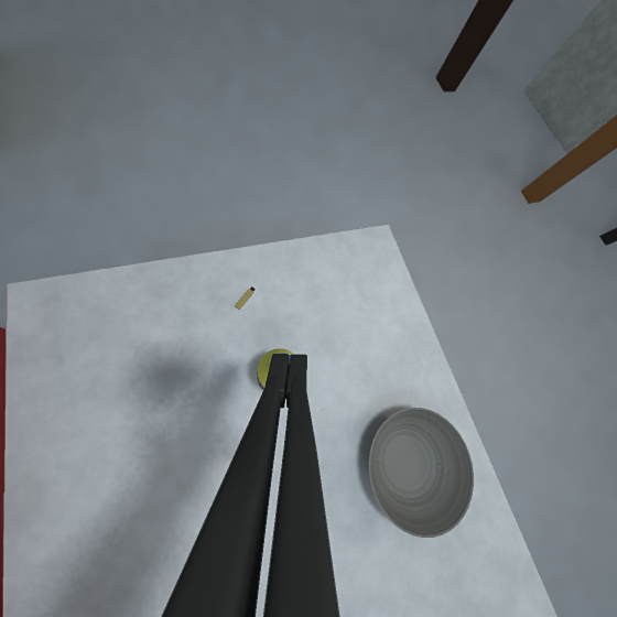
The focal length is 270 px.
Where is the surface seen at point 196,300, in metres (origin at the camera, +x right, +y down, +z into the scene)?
(-0.196, -0.015, 0.471)

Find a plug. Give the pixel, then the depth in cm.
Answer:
(245, 298), 48.2 cm

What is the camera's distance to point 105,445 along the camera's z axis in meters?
0.38

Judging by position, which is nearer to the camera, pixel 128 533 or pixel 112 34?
pixel 128 533

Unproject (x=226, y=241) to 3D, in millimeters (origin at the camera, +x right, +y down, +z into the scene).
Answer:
(-398, -324, 1302)

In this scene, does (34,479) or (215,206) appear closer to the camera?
(34,479)

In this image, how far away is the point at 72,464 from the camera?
368mm

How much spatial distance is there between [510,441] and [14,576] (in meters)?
1.60

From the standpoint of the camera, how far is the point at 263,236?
4.426 feet

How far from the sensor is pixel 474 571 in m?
0.41

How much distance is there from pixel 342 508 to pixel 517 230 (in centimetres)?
197.1

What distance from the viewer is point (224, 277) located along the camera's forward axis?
1.621 feet

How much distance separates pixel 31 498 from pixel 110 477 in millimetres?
91

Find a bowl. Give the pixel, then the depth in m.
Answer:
(421, 473), 0.442 m

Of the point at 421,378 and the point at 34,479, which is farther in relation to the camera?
the point at 421,378

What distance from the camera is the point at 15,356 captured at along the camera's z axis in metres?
0.40

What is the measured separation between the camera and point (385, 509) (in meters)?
0.38

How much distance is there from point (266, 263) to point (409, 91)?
87.65 inches

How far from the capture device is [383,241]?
587 mm
